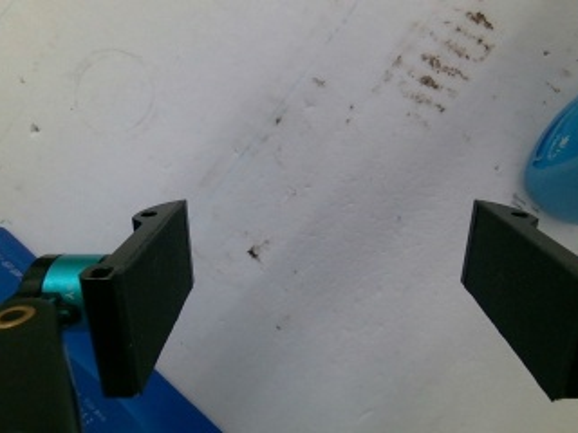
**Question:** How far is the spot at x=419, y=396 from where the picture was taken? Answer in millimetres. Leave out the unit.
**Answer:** 205

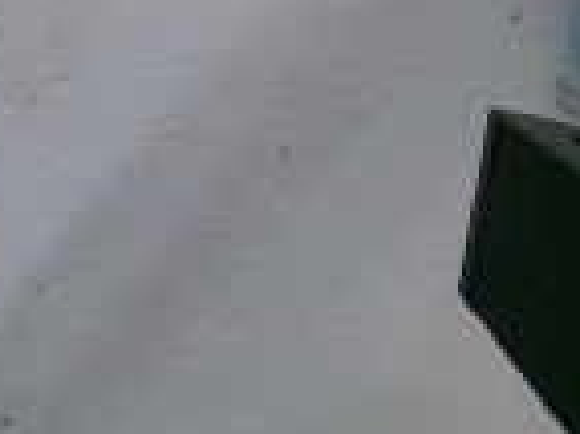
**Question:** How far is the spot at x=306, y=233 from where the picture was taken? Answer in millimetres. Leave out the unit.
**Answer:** 205

